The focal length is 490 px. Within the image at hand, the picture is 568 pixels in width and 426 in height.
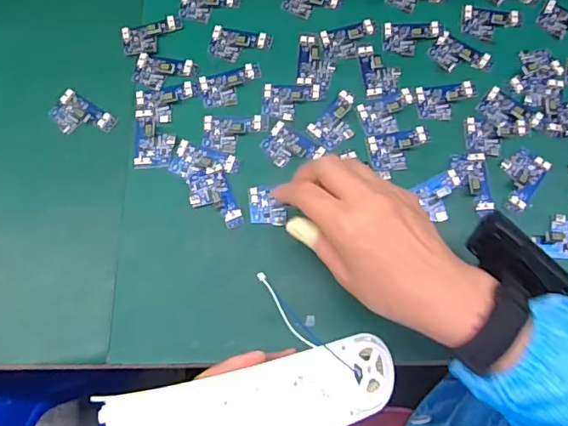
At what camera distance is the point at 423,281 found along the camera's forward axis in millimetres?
302

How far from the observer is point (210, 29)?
476 millimetres

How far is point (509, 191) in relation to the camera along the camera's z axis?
0.428m

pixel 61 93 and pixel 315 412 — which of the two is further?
pixel 61 93

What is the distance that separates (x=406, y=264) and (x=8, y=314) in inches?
12.66

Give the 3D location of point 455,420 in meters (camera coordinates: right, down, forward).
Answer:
(0.158, 0.186, 0.470)

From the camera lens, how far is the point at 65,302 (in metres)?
0.421

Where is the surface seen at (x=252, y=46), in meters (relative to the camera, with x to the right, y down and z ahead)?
(-0.030, -0.164, 0.469)

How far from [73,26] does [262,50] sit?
0.630 ft

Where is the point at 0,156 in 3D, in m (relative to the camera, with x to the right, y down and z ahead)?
(-0.253, -0.054, 0.452)

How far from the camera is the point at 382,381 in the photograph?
35.6cm

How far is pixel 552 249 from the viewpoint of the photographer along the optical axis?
16.42 inches

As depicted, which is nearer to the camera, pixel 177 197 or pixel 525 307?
pixel 525 307

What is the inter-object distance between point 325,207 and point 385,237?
44mm

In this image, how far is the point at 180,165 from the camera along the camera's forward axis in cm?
44.4

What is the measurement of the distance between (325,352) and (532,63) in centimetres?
33.7

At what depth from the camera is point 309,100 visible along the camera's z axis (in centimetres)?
45.4

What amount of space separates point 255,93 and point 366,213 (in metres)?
0.202

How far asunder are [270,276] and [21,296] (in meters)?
0.203

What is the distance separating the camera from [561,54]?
456 millimetres

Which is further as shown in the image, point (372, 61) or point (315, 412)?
point (372, 61)
